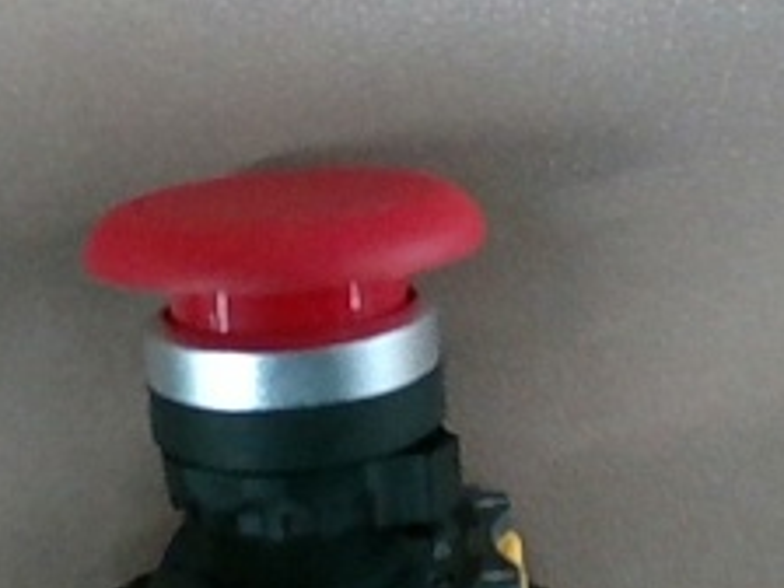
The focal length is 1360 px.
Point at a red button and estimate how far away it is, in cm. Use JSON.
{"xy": [306, 257], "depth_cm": 12.7}
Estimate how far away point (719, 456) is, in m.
0.16
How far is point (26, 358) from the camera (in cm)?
15.5
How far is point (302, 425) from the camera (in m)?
0.13
